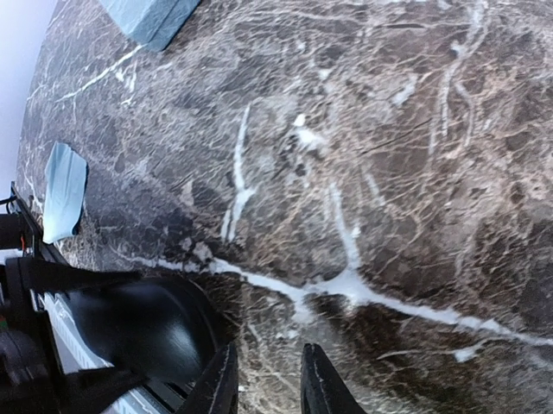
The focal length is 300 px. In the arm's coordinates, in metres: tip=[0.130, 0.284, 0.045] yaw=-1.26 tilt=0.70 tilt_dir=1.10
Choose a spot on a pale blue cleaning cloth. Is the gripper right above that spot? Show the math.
Pale blue cleaning cloth: at (66, 167)
Spot straight below the gripper: (313, 323)
Gap right in the image ≈ -0.285 m
Gap up in the image ≈ 0.101 m
Image right, in the arm's axes = (cos(yaw), sin(yaw)) = (cos(-1.26), sin(-1.26)) = (0.306, -0.952)
Image up, in the arm's axes = (-sin(yaw), cos(yaw)) = (0.952, 0.306)
Move = gap right * image right + gap up * image up = -0.285 * (0.306, -0.952) + 0.101 * (0.952, 0.306) = (0.009, 0.302) m
Target = tip + move = (0.130, 0.284) + (0.009, 0.302) = (0.139, 0.586) m
Length of the move = sqrt(0.009^2 + 0.302^2) = 0.302 m
Lined up (within 0.02 m)? 0.302 >= 0.02, so no
